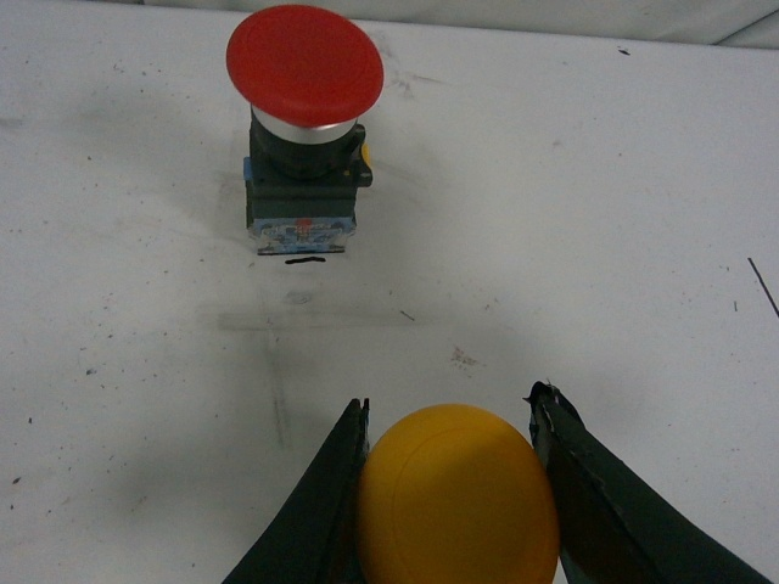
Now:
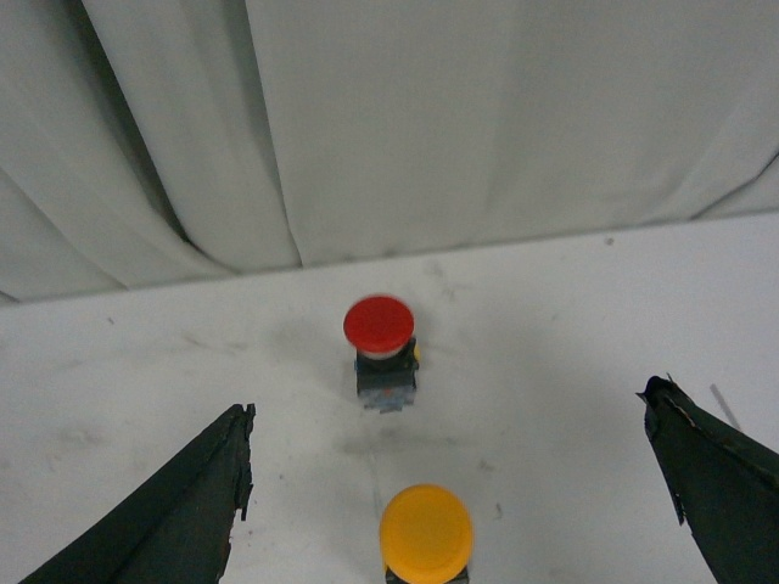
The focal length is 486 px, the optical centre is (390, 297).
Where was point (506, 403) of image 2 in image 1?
[491, 261]
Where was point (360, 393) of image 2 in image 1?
[253, 226]
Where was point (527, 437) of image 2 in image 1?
[522, 314]
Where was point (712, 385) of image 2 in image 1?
[750, 257]
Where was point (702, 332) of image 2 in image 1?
[737, 188]
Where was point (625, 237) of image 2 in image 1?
[643, 50]
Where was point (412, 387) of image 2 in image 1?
[349, 221]
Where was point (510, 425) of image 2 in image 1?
[497, 295]
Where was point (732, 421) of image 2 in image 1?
[773, 305]
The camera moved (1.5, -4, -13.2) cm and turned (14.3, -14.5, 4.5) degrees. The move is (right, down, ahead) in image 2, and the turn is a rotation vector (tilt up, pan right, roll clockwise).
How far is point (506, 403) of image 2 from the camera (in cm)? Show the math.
Match in image 1: (491, 261)
Lens distortion: small
Without the rotation = (491, 261) rotated by (-14.3, 14.5, -4.5) degrees = (634, 372)
Parallax in x = 634 - 506 = 128 px
Pixels from centre = 634 - 390 = 244 px
Depth = (focal length * move right - pixels from centre * move ahead) / parallax = (486 * 1.5 - 244 * (-13.2)) / 128 = (729 - (-3220.8)) / 128 = 3949.8 / 128 = 30.9 cm
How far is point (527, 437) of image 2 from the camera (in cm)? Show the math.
Match in image 1: (522, 314)
Lens distortion: small
Without the rotation = (522, 314) rotated by (-14.3, 14.5, -4.5) degrees = (683, 431)
Parallax in x = 683 - 527 = 156 px
Pixels from centre = 683 - 390 = 293 px
Depth = (focal length * move right - pixels from centre * move ahead) / parallax = (486 * 1.5 - 293 * (-13.2)) / 156 = (729 - (-3867.6)) / 156 = 4596.6 / 156 = 29.5 cm
